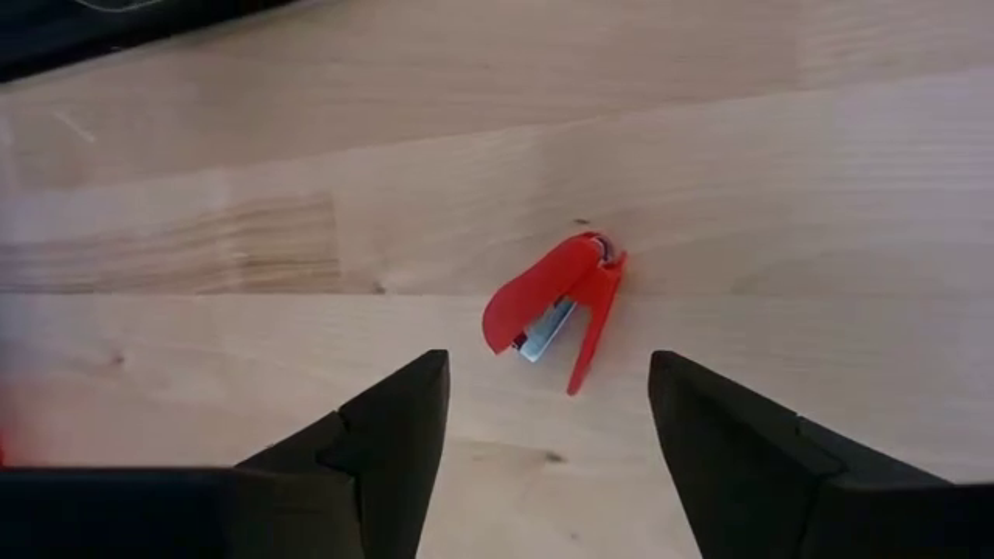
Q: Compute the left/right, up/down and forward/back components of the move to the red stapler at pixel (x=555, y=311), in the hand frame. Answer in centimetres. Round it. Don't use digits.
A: Zero centimetres right, zero centimetres up, three centimetres forward.
